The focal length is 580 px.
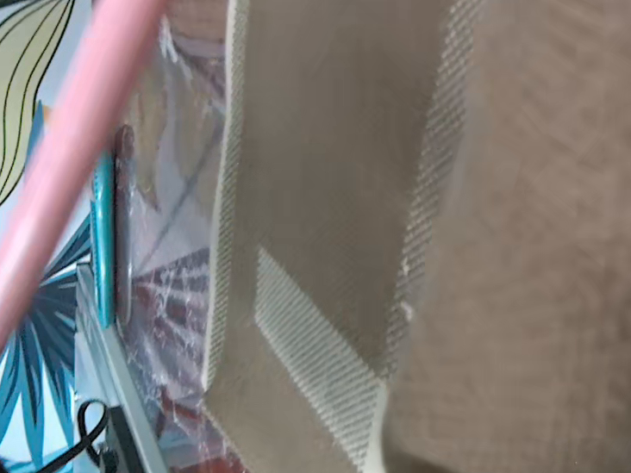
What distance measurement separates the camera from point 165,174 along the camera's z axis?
37.4 cm

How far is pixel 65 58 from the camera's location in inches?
24.55

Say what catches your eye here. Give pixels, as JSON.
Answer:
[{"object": "hanger", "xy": [59, 145]}]

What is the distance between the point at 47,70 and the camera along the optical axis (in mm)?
622

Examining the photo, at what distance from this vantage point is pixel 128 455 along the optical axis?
47.5cm

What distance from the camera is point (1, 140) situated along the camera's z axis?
2.073 feet

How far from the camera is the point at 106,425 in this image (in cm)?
52.1

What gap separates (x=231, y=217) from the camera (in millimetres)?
246
